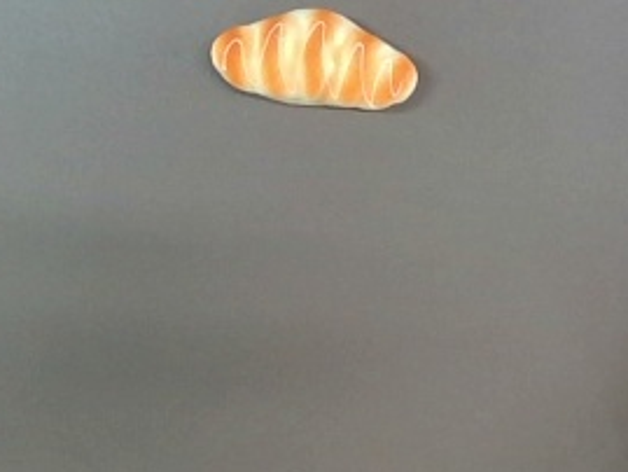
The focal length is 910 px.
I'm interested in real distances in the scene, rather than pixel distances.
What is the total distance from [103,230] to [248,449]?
189 mm

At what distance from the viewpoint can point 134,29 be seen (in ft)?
2.105

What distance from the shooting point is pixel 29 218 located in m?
0.679

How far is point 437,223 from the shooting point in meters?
0.629

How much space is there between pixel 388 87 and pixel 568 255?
0.171 m

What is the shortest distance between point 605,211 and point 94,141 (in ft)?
1.180

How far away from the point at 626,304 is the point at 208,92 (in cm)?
32.7

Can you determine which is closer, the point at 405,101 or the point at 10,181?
the point at 405,101

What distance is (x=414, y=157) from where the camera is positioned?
624 millimetres

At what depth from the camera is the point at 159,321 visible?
676 millimetres

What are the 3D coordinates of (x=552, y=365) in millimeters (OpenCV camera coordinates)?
(170, 92, 632)

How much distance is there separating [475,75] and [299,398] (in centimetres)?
26.2

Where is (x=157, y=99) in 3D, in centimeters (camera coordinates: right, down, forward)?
(-10.5, -9.5, 64.8)

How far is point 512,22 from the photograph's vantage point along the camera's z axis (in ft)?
1.956

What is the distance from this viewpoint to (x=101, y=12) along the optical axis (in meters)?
0.644

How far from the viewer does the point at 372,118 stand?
624 millimetres

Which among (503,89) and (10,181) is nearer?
(503,89)

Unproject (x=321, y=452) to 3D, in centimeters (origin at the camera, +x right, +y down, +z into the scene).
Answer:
(0.8, 15.6, 67.3)

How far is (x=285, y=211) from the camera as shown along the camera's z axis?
646mm

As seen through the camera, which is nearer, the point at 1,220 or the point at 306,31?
the point at 306,31

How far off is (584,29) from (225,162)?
0.264 m
